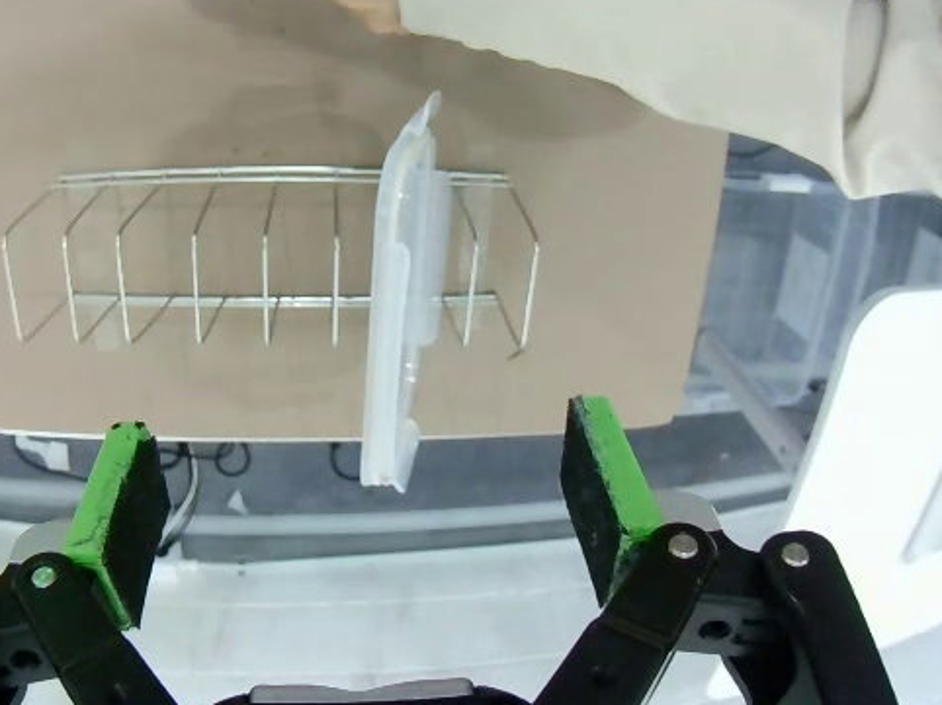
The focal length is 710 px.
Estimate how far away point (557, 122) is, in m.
0.444
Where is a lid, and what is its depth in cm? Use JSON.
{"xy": [411, 209], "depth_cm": 31.1}
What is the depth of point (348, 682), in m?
1.327
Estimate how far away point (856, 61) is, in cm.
26.0
